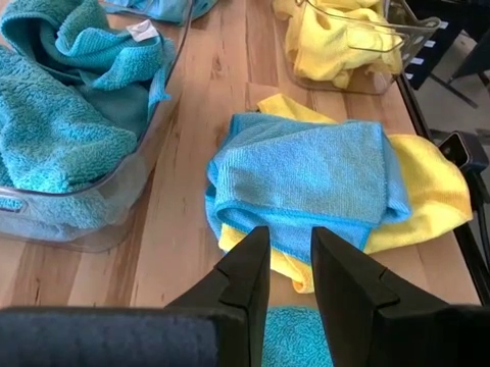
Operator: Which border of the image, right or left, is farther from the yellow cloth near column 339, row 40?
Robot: Left
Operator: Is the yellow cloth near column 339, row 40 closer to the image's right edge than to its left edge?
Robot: Yes
